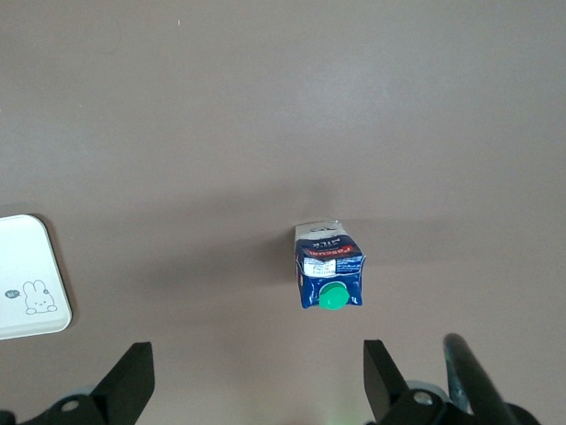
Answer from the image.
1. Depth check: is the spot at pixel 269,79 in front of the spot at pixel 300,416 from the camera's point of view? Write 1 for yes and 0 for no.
1
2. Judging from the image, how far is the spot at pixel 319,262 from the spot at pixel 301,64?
About 310 millimeters.
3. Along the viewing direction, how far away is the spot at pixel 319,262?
About 412 millimeters.
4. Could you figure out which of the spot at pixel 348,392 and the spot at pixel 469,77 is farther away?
The spot at pixel 348,392.
